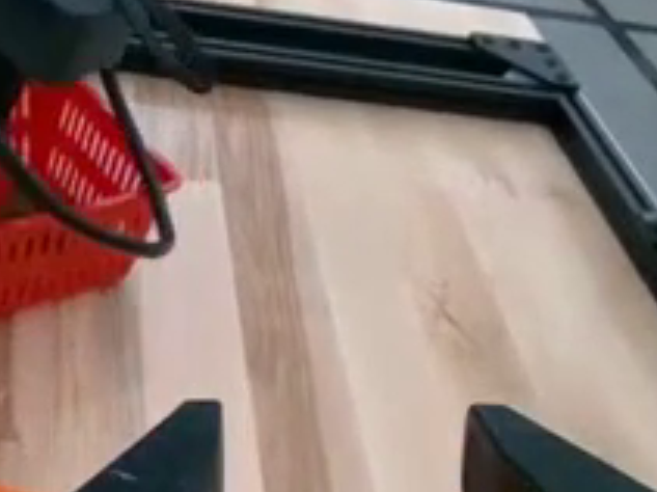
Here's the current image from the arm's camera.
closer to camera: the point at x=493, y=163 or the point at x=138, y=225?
The point at x=138, y=225
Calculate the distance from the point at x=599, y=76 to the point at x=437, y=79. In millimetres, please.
Approximately 2575mm
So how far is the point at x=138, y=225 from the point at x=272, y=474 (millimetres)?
Approximately 123mm
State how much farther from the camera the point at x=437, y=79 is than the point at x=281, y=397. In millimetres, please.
Approximately 238mm
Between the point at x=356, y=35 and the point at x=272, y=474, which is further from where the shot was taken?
The point at x=356, y=35
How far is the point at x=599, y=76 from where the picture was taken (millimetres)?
Approximately 3091mm
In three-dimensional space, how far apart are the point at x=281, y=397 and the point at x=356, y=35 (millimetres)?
Approximately 333mm
